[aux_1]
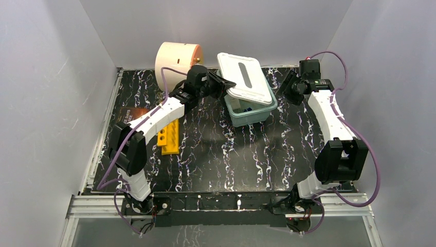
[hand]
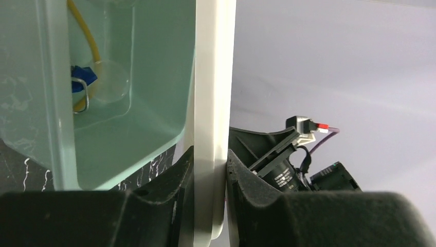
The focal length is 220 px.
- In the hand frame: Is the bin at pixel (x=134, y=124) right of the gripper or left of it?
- left
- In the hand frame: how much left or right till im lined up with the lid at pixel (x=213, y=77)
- right 0.2 cm
